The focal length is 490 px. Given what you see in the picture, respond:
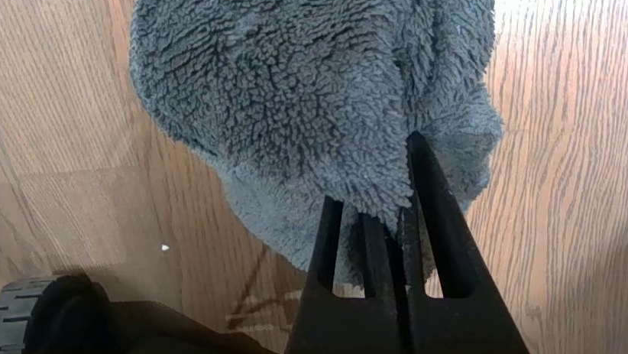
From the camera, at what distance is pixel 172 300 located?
558 mm

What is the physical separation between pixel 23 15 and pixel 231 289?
32.8 cm

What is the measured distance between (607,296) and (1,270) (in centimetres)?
66.9

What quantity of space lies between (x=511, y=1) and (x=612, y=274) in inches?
12.66

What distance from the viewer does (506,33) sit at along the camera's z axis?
1.352 ft

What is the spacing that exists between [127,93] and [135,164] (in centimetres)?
7.2

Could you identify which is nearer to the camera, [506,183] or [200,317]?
[506,183]

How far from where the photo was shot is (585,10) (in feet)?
1.314

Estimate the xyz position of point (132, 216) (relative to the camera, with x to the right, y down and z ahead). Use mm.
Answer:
(-185, 40, 516)

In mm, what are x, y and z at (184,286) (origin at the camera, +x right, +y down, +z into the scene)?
(-140, 119, 549)

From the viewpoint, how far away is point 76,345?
19.64 inches

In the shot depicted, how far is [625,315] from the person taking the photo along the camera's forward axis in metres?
0.542

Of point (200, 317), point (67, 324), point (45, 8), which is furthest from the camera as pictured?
point (200, 317)

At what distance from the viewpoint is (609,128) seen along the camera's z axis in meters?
0.446

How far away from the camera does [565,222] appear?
491 mm

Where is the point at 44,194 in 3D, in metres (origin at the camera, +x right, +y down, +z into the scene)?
(-0.270, 0.017, 0.510)

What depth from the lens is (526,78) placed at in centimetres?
42.8

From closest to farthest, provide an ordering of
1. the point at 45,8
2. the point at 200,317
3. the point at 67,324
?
the point at 45,8
the point at 67,324
the point at 200,317

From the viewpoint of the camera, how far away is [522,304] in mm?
538

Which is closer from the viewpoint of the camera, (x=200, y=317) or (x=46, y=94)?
(x=46, y=94)

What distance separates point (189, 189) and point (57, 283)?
15.7 centimetres

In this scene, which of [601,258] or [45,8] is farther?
[601,258]

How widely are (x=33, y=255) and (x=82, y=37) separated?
0.823 feet
